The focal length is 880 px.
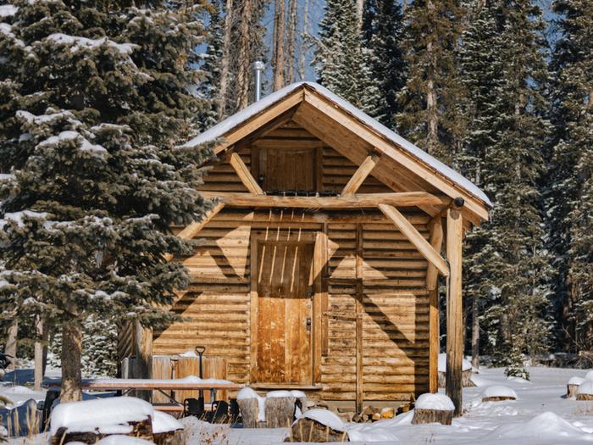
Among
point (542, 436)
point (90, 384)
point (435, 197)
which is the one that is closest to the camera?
point (542, 436)

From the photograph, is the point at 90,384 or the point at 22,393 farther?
the point at 22,393

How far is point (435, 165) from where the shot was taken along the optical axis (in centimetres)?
1433

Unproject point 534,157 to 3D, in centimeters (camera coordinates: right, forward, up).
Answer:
(1008, 3725, 276)

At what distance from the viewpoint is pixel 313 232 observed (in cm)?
1633

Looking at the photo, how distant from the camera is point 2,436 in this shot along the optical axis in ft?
28.0

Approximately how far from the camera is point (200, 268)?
1609 cm

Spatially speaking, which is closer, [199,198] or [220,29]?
[199,198]

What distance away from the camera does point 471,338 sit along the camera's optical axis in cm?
4141

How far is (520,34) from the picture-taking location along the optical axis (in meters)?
37.7

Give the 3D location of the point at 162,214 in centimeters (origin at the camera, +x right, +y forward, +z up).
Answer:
(-160, 1053, 10)

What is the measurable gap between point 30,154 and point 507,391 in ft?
36.5

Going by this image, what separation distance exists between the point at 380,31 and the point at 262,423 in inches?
1612

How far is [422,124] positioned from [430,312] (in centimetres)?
2156

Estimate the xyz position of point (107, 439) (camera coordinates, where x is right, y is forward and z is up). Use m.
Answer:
(-1.53, 7.13, -1.75)

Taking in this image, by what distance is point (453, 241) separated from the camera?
14.3 meters

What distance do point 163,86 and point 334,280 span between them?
6556 millimetres

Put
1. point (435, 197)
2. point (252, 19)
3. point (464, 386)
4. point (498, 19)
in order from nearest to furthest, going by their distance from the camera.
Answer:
point (435, 197) → point (464, 386) → point (252, 19) → point (498, 19)

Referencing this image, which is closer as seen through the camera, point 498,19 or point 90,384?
point 90,384

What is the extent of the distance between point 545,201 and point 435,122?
10292mm

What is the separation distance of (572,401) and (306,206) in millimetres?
6423

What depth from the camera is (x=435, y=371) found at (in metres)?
16.0

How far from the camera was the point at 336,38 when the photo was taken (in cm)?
4644
